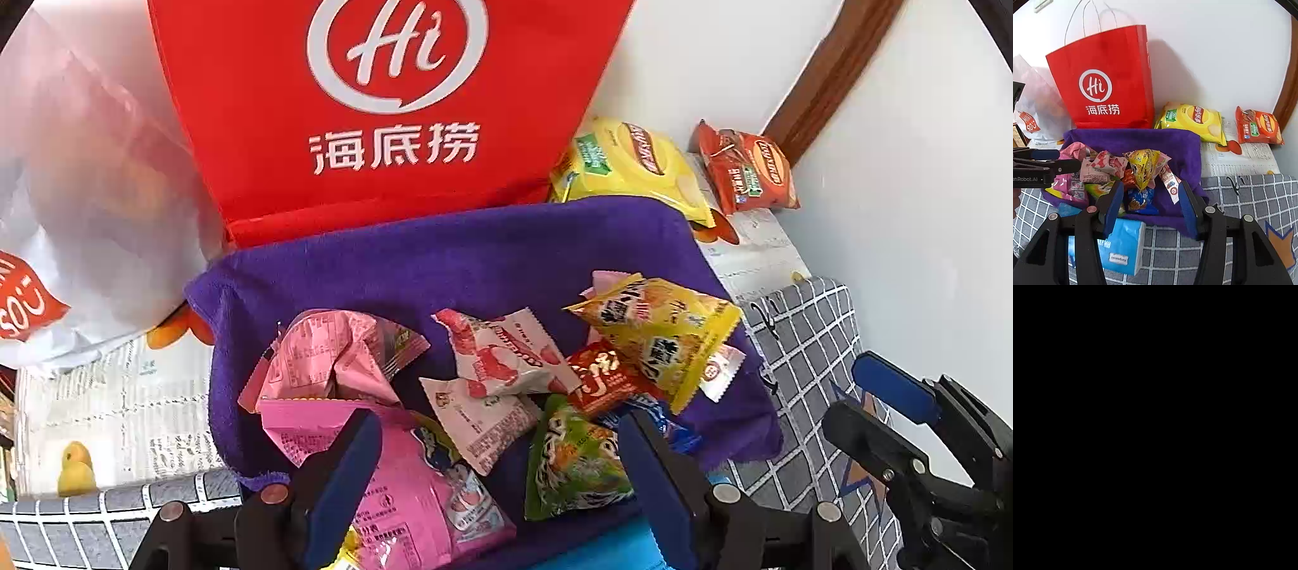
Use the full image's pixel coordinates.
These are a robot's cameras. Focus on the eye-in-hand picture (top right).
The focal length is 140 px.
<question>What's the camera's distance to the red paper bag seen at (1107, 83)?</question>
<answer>approximately 254 mm</answer>
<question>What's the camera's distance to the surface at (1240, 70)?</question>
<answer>approximately 297 mm</answer>
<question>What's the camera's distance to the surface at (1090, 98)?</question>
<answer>approximately 285 mm</answer>
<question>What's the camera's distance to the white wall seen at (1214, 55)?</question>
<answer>approximately 283 mm</answer>
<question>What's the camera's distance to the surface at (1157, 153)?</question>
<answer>approximately 254 mm</answer>
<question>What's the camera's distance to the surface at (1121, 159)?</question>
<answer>approximately 281 mm</answer>
